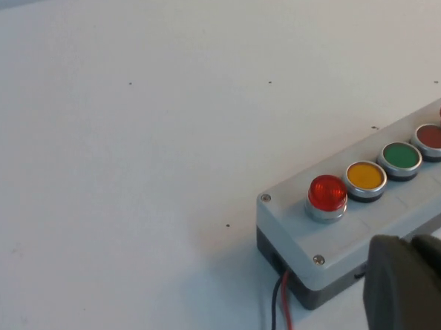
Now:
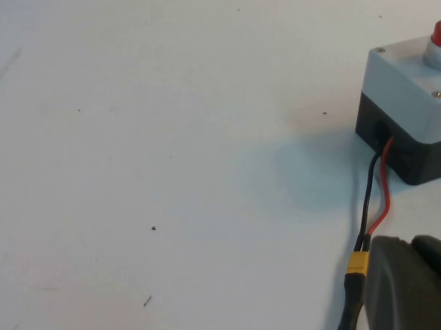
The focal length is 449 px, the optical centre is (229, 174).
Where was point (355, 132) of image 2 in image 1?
[257, 247]
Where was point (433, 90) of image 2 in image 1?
[314, 254]
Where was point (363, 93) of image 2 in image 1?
[258, 227]
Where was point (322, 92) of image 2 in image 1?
[223, 196]
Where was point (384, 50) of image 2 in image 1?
[269, 198]
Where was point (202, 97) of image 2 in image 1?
[106, 218]
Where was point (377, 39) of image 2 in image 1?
[269, 116]
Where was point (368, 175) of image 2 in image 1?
[272, 307]
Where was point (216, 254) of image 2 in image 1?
out of view
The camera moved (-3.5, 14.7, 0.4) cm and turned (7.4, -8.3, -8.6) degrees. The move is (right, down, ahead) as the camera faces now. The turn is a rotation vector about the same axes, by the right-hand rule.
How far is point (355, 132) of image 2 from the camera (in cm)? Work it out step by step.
Match in image 1: (257, 247)
Lens distortion: small
With the camera's turn undone = (257, 247) rotated by (-7.4, 8.3, 8.6) degrees = (309, 319)
Shift in y = 319 - 132 = 187 px
Pixels from centre = 319 - 174 = 145 px
Depth = (focal length * move down - pixels from centre * move ahead) / shift = (449 * 14.7 - 145 * 0.4) / 187 = (6600.3 - 58) / 187 = 6542.3 / 187 = 35.0 cm
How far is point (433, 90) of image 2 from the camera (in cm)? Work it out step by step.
Match in image 1: (314, 254)
Lens distortion: small
With the camera's turn undone = (314, 254) rotated by (-7.4, 8.3, 8.6) degrees = (369, 338)
Shift in y = 338 - 90 = 248 px
Pixels from centre = 338 - 174 = 164 px
Depth = (focal length * move down - pixels from centre * move ahead) / shift = (449 * 14.7 - 164 * 0.4) / 248 = (6600.3 - 65.6) / 248 = 6534.7 / 248 = 26.3 cm
